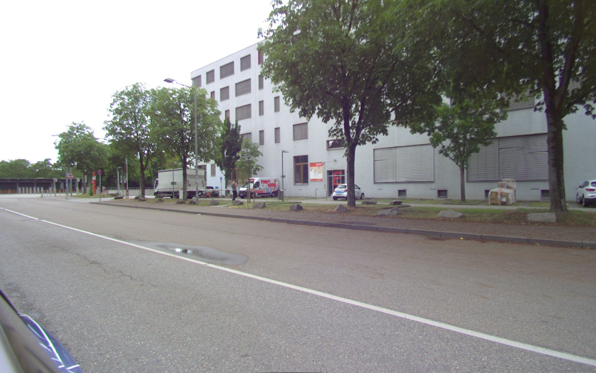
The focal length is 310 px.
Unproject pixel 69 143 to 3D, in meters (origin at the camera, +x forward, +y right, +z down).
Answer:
(43.96, -31.78, -5.83)

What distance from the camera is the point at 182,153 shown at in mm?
25800

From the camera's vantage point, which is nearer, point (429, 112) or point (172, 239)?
point (172, 239)

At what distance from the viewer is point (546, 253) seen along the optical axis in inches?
254

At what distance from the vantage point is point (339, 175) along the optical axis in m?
37.7

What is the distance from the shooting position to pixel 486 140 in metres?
22.9

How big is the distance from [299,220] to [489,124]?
16008 millimetres

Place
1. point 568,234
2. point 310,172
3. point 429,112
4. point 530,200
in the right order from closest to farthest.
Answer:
point 568,234
point 429,112
point 530,200
point 310,172

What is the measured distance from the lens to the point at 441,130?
2392cm

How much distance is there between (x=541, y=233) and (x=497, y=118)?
67.0ft

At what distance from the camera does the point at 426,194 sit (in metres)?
28.1

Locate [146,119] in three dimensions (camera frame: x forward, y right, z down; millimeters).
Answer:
(30775, -14594, -6391)

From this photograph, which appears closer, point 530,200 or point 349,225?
point 349,225

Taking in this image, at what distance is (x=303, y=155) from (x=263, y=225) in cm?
2578

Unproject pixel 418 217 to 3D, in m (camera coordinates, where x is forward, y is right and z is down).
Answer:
(11.87, 4.81, 1.21)

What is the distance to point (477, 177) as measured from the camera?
25600 millimetres

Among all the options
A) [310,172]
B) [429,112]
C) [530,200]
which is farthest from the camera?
[310,172]

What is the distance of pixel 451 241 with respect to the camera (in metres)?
7.93

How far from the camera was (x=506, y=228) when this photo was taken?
8.85m

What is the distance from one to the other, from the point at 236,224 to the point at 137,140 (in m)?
24.0

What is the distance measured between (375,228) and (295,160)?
29053 millimetres

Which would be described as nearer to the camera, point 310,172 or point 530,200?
point 530,200

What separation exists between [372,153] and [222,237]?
2474cm
